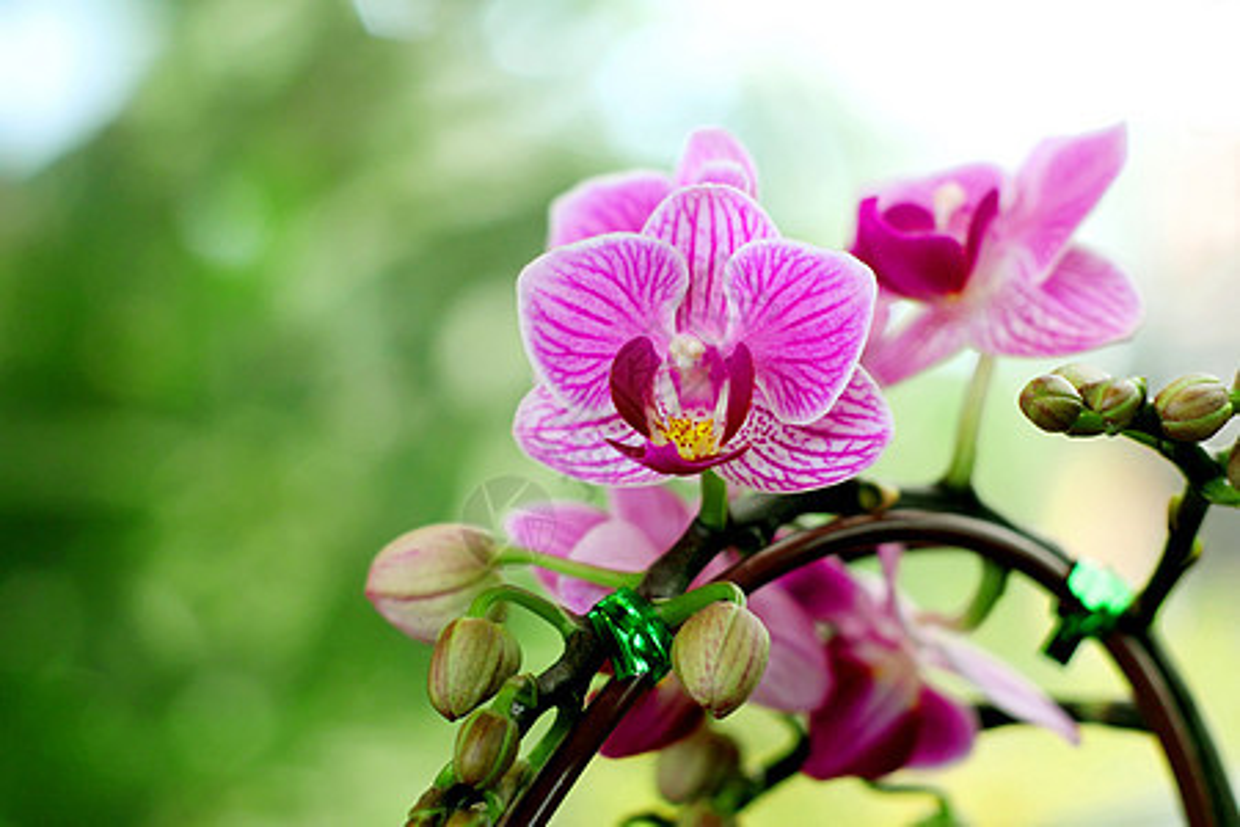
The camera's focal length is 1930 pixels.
- gripper opening for the magenta orchid bloom at column 701, row 354 (inches): 1.9
- the orchid petal at column 800, row 323 width across (inches): 0.9
- the flower bud at column 431, row 577 span (inches): 0.8
- the flower bud at column 431, row 577 measured width (inches): 0.5
- real distance the flower bud at column 431, row 577 to the orchid petal at column 800, row 323 (inches): 2.5
- 3D dist the magenta orchid bloom at column 701, row 354 to the green stem at column 571, row 569 (inches): 1.4
